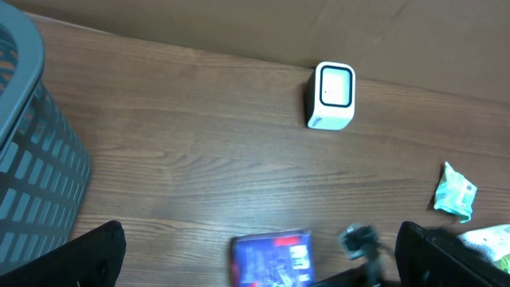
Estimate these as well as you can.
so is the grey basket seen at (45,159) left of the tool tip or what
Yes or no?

yes

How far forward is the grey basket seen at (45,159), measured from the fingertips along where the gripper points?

17.8 centimeters

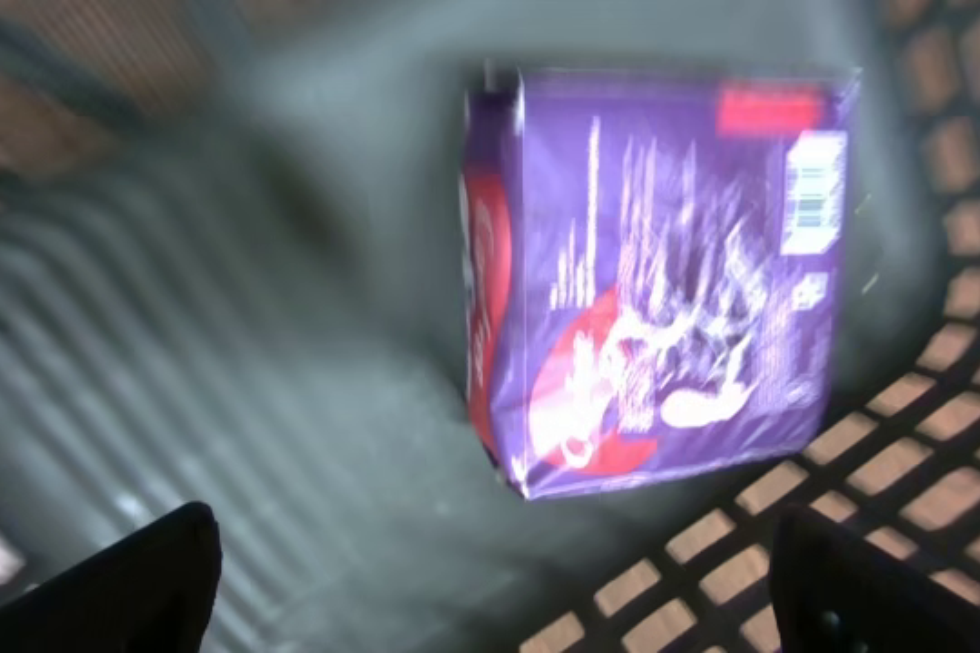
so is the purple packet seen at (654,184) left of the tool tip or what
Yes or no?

no

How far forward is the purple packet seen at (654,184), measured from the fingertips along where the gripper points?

9.9 centimeters

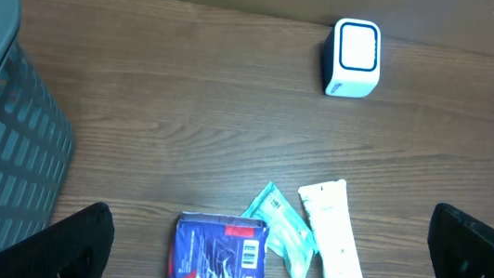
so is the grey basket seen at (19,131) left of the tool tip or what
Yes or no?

yes

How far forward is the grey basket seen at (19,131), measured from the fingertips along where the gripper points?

17.8 centimeters

